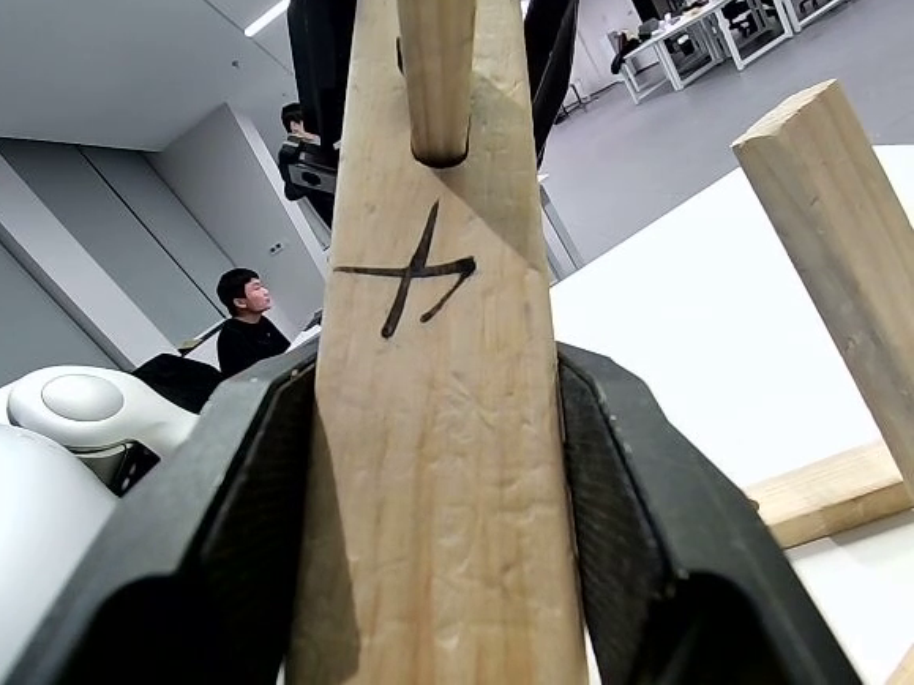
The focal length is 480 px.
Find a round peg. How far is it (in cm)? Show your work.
Location: (434, 40)
Edges: (400, 48), (472, 48)
Span in the image = 472 - 400 = 72 px
True span ≈ 1.2 cm
Depth = focal length · true span / span in the image = 480 · 1.2 / 72 = 8.0 cm
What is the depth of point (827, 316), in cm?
17.2
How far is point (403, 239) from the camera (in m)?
0.091
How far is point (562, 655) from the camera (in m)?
0.066
